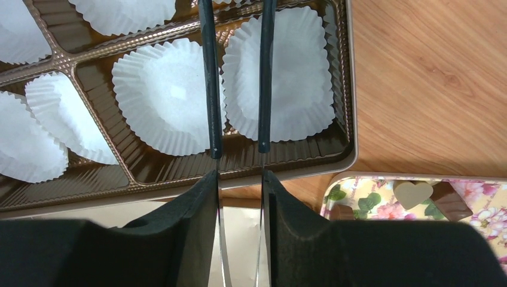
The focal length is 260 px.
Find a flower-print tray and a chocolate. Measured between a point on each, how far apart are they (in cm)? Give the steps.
Flower-print tray: pixel (360, 191), depth: about 23.5 cm
Chocolate: pixel (448, 200), depth: about 21.5 cm
Difference across the image: about 6.6 cm
Depth difference = 23.5 - 21.5 = 2.0 cm
Distance = sqrt(difference across the image^2 + depth difference^2) = sqrt(6.6^2 + 2.0^2) = 6.9 cm
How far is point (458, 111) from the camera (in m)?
0.193
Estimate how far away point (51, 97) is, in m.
0.202
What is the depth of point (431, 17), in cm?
16.4
